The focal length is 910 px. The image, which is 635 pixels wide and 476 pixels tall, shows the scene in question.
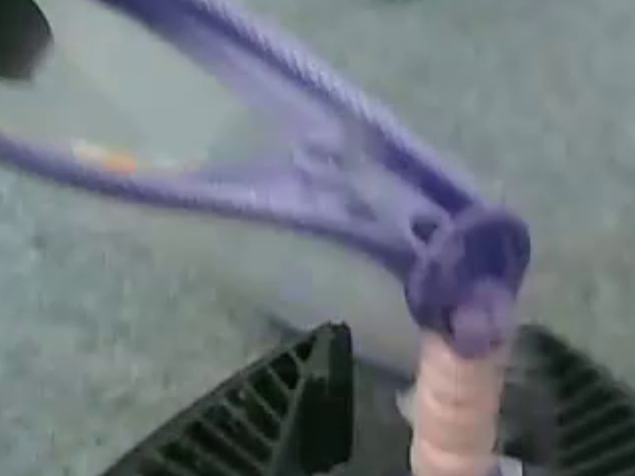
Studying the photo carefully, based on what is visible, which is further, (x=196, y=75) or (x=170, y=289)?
(x=196, y=75)

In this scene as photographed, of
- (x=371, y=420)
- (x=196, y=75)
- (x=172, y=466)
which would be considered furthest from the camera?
(x=196, y=75)

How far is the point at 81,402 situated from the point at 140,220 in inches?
3.64

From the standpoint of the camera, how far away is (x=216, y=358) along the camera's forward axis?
0.342m

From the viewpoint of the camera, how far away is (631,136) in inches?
16.72

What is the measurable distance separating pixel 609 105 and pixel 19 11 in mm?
335

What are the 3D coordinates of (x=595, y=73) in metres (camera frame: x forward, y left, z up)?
(0.465, -0.147, 0.087)

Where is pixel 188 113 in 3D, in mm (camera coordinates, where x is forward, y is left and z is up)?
(454, 63, 61)

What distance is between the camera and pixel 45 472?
1.025 ft

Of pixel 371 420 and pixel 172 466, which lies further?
pixel 371 420

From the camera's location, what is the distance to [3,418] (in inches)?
12.98

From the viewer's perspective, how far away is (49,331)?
0.357 m

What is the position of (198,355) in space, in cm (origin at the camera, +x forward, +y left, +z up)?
(34.2, 4.3, -4.2)

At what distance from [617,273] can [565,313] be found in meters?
0.033

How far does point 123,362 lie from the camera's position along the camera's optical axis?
0.343m

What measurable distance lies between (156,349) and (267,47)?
0.689ft

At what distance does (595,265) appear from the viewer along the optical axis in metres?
0.363

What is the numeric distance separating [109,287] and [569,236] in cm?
18.7

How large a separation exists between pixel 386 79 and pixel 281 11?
93 mm

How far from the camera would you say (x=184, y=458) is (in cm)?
10.3

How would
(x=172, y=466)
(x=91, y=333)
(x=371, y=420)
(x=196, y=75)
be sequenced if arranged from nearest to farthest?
(x=172, y=466) → (x=371, y=420) → (x=91, y=333) → (x=196, y=75)

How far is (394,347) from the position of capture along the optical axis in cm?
34.0
